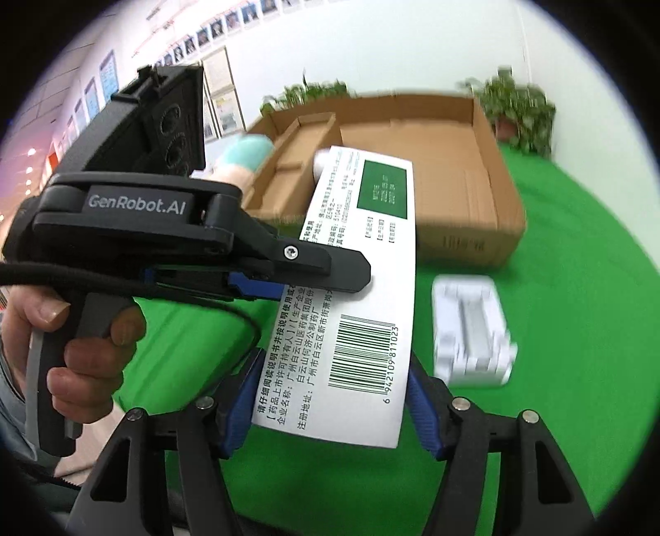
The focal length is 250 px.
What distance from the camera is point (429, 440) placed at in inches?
2.58

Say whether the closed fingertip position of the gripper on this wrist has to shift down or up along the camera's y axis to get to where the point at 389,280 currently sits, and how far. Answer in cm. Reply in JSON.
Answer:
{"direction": "up", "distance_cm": 3.8}

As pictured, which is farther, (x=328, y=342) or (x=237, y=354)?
(x=237, y=354)

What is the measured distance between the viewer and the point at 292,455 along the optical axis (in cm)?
14.7

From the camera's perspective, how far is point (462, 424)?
6.1cm

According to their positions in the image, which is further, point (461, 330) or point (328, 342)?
point (461, 330)

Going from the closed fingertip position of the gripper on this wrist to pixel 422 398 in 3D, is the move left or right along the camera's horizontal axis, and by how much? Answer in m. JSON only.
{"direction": "right", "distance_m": 0.032}

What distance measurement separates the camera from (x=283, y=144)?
349 millimetres

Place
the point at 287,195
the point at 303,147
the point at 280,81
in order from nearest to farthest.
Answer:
the point at 287,195 < the point at 303,147 < the point at 280,81

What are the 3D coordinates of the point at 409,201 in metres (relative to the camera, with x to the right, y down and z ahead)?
(0.048, -0.049, 0.143)

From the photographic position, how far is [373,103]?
14.84 inches

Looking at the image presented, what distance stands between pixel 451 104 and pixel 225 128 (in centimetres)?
136.1

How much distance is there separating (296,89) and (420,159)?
39.25 inches

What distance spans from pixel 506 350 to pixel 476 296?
5.8 centimetres

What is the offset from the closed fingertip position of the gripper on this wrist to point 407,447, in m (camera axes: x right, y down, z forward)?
(0.050, 0.073, 0.010)

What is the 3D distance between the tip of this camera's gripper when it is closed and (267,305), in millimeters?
142

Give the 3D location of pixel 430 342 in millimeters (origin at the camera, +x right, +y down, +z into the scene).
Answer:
(82, 49, 194)

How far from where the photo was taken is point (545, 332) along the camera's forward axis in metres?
0.170

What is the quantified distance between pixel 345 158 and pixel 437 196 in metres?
0.175

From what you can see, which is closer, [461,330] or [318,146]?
[461,330]

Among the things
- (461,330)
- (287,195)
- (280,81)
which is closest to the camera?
(461,330)

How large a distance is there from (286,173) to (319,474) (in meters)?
0.354

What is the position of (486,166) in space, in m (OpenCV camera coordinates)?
(0.219, -0.164, 0.280)

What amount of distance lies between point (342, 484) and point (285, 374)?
103 mm

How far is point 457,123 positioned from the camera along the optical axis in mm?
357

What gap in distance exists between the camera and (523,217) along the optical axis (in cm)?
18.1

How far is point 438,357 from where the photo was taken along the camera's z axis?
167mm
